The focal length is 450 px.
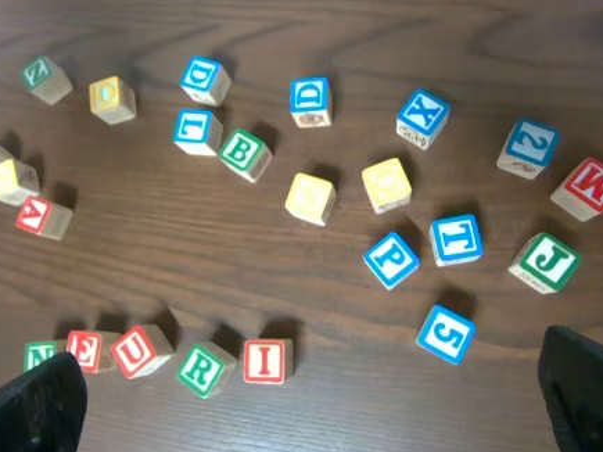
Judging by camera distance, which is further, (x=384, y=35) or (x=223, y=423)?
(x=384, y=35)

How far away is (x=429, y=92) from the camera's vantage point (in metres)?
0.376

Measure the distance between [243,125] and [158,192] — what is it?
0.098m

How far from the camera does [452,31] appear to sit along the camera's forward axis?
0.383 meters

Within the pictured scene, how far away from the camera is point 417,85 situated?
0.379 meters

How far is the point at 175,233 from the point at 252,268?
0.260 ft

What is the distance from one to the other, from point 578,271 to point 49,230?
0.435m

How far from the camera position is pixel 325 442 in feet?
1.107

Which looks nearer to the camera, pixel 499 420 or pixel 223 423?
pixel 499 420

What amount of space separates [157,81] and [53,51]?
0.136m

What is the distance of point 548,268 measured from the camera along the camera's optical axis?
30.3 cm

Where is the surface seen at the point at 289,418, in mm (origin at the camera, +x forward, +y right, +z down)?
(346, -9, 146)

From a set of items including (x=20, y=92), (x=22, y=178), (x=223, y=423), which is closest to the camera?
(x=223, y=423)

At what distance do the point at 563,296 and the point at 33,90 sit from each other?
1.619 feet

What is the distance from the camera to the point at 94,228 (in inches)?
16.30

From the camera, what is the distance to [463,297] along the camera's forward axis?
338mm

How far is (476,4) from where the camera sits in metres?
0.384

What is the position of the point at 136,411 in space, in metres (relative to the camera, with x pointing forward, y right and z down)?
(0.371, -0.136, 0.152)

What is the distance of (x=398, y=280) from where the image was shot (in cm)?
32.1

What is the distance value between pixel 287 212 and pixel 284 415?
159 mm

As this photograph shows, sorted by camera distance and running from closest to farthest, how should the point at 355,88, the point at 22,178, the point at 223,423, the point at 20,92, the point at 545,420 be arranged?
the point at 545,420 < the point at 223,423 < the point at 355,88 < the point at 22,178 < the point at 20,92

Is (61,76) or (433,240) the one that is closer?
(433,240)

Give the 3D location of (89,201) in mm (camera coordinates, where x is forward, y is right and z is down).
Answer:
(421, -200, -23)
